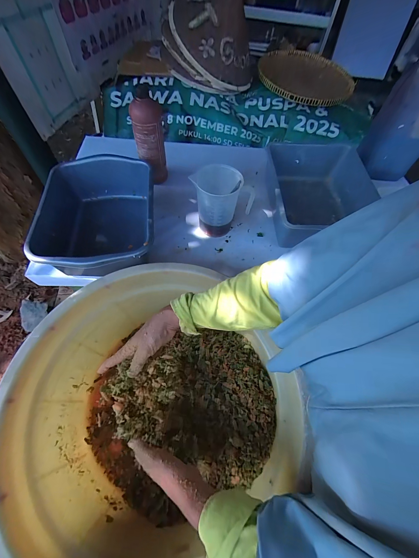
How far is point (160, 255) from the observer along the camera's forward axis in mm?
592

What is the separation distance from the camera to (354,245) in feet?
0.787

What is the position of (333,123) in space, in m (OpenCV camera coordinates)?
(0.557, -0.704, 1.018)

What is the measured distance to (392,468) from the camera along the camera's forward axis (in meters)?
0.191

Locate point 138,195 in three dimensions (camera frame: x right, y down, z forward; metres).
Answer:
(-0.220, -0.259, 0.699)

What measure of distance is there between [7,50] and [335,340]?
1.321 m

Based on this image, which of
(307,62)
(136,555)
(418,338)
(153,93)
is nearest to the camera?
(418,338)

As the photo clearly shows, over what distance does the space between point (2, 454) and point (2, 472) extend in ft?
0.083

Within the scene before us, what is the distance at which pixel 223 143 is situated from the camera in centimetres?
102.4

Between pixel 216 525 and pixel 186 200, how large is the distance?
714 millimetres

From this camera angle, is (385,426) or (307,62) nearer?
(385,426)

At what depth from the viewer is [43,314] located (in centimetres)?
122.3

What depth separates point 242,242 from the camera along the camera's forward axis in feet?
2.109

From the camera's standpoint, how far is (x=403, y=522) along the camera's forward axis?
17.4 centimetres

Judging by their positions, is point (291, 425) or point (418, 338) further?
point (291, 425)

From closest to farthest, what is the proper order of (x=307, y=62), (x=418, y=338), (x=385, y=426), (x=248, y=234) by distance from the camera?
(x=418, y=338), (x=385, y=426), (x=248, y=234), (x=307, y=62)

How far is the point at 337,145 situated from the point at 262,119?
48.6 cm

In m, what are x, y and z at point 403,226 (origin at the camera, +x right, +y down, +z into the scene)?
(0.168, -0.045, 0.196)

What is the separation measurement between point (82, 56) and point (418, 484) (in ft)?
5.805

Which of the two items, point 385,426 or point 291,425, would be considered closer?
point 385,426

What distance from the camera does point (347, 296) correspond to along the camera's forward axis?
0.239 m

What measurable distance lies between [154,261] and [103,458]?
0.481 meters

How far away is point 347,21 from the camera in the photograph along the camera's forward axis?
1.738 metres
